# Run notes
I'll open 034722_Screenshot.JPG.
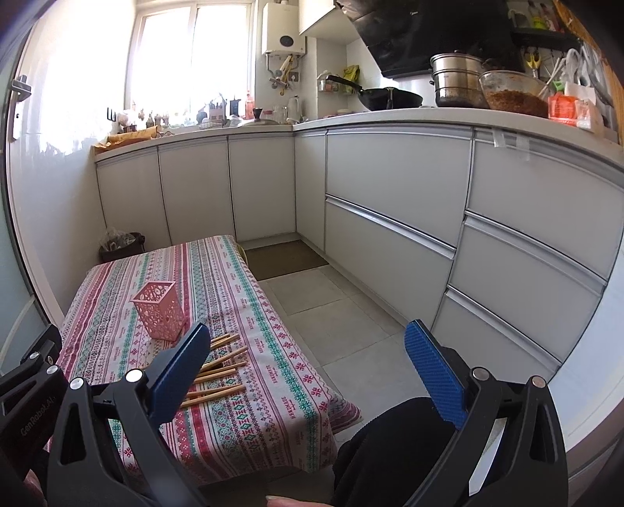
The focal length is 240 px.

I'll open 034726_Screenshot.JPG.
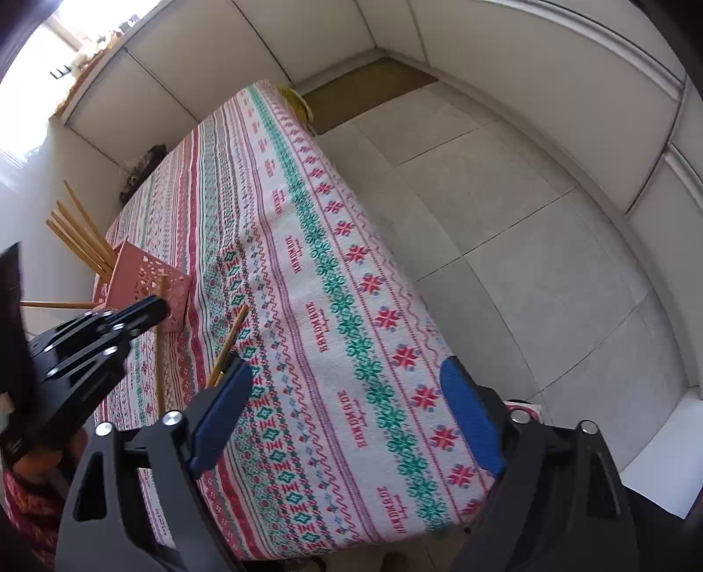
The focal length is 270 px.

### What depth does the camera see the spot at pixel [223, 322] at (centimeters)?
23.6 centimetres

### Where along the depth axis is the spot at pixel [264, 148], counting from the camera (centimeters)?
32.3 centimetres

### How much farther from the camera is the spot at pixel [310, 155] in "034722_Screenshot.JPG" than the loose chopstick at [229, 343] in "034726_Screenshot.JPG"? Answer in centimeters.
97.6 centimetres

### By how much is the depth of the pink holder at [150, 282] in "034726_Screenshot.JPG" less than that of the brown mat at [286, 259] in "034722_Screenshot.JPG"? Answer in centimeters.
118.3 centimetres

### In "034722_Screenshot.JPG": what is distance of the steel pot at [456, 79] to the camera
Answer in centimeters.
53.3 centimetres

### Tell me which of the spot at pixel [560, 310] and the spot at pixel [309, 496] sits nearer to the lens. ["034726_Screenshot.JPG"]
the spot at pixel [309, 496]

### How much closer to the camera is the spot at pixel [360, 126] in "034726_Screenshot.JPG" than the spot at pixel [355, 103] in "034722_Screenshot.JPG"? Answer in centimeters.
73.3 centimetres

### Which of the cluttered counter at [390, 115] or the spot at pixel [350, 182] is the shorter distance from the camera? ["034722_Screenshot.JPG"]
the cluttered counter at [390, 115]

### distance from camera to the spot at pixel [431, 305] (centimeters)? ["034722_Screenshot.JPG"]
67.3 centimetres

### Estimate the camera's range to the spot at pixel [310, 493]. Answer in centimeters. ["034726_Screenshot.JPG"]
15.1 centimetres

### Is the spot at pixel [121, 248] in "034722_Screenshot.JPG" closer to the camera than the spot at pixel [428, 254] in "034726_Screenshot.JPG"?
nope

